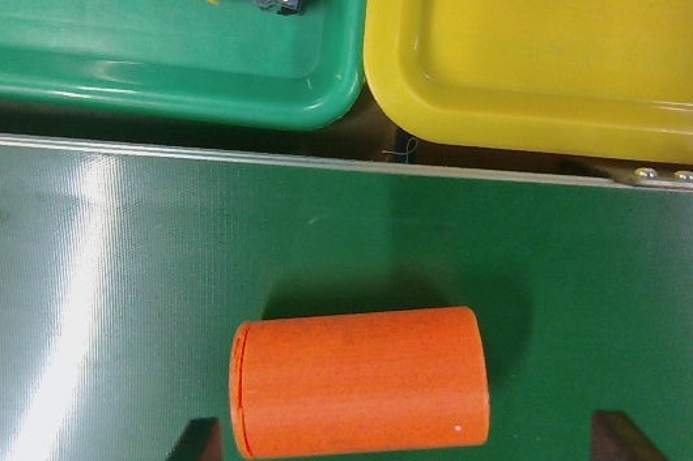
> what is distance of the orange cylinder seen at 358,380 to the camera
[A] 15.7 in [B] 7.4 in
B
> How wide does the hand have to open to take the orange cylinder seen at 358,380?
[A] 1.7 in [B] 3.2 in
A
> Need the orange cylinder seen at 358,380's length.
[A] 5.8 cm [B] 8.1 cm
B
